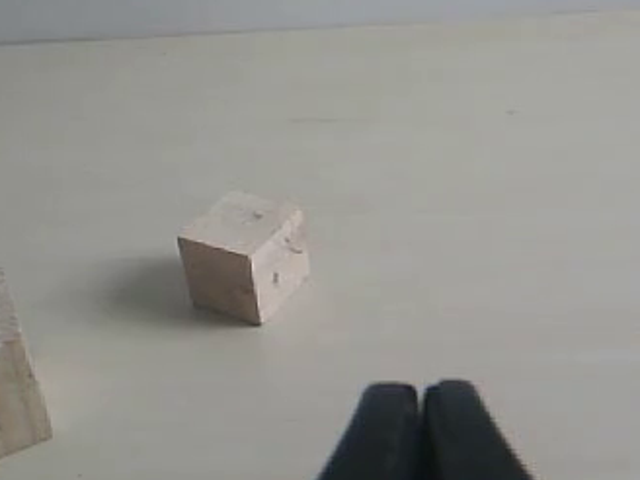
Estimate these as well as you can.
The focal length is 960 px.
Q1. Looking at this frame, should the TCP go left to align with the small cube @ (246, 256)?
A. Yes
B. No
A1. A. Yes

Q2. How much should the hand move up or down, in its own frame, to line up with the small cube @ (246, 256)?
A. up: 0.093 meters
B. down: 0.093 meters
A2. B. down: 0.093 meters

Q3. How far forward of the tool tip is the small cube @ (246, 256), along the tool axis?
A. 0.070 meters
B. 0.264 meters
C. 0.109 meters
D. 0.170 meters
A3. B. 0.264 meters

